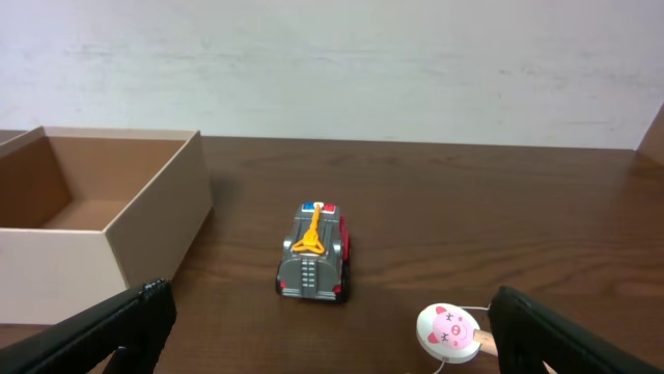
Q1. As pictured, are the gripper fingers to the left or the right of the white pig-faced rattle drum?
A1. left

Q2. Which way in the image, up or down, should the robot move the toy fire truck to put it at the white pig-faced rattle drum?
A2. down

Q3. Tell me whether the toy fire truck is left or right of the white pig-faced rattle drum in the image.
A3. left

